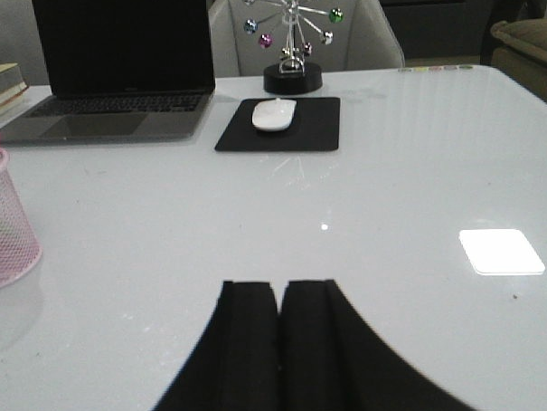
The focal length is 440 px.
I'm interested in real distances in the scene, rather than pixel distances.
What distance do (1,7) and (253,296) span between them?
4.256 ft

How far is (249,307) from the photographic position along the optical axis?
10.2 centimetres

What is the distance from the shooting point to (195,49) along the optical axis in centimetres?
76.5

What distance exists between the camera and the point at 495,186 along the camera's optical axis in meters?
0.47

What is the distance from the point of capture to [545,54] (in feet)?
4.16

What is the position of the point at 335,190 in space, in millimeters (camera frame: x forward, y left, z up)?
(483, -68, 16)

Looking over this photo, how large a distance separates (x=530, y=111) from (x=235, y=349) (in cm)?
68.0

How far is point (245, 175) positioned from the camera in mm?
526

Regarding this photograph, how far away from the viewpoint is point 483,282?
1.156 ft

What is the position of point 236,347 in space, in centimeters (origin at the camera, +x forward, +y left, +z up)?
(9.0, 0.7, -2.8)

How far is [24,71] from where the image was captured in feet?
3.75

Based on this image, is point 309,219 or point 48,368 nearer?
point 48,368

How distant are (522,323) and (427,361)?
0.08m

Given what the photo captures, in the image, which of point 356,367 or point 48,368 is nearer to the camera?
point 356,367

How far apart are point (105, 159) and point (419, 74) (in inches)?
22.34

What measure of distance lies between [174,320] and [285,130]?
358 mm

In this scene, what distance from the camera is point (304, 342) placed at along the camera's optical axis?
9.3 centimetres

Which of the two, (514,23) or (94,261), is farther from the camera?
(514,23)

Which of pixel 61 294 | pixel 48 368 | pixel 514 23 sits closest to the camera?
pixel 48 368

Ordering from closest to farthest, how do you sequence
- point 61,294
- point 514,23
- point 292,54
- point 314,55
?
point 61,294 → point 292,54 → point 314,55 → point 514,23

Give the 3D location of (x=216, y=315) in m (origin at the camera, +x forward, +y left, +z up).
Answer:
(0.097, 0.012, -0.024)

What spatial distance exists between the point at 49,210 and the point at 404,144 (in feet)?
1.40

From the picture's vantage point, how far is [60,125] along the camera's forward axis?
2.212 ft
